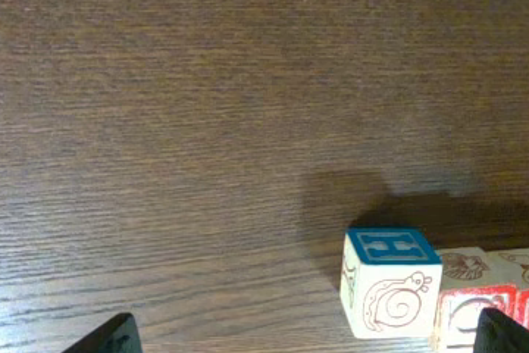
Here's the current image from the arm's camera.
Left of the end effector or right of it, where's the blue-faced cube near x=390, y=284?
right
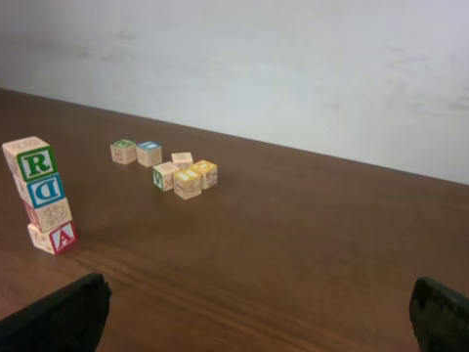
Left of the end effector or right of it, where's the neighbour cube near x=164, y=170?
left
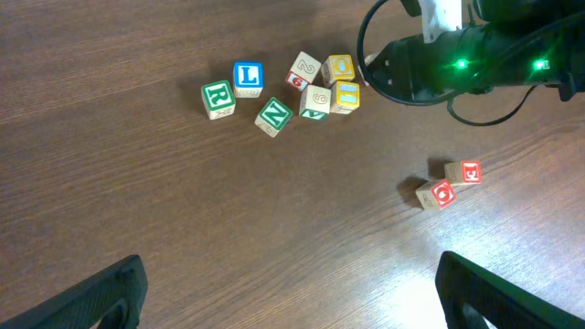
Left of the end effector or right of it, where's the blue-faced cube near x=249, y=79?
left
